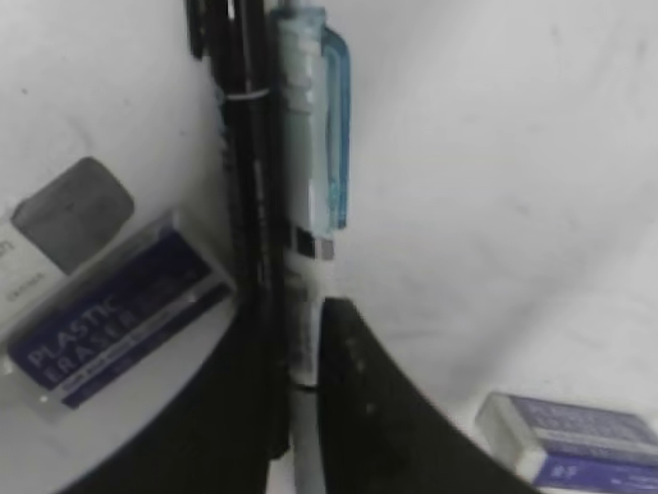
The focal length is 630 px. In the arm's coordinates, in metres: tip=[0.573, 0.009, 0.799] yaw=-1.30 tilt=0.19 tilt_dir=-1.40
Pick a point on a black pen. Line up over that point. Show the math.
Black pen: pixel (238, 124)
Where the gripper would land: (276, 290)
Offset right in the image ≈ -0.009 m
Offset up in the image ≈ 0.043 m
Image right, in the arm's axes = (cos(yaw), sin(yaw)) = (cos(-1.30), sin(-1.30)) = (0.267, -0.964)
Image up, in the arm's axes = (-sin(yaw), cos(yaw)) = (0.964, 0.267)
Move = offset right × image right + offset up × image up = -0.009 × (0.267, -0.964) + 0.043 × (0.964, 0.267) = (0.039, 0.020) m
Goal = tip + move = (0.573, 0.009) + (0.039, 0.020) = (0.612, 0.029) m
Distance to move = √(0.039² + 0.020²) = 0.044 m
Already lined up (within 0.02 m)? 0.044 ≥ 0.02, so no
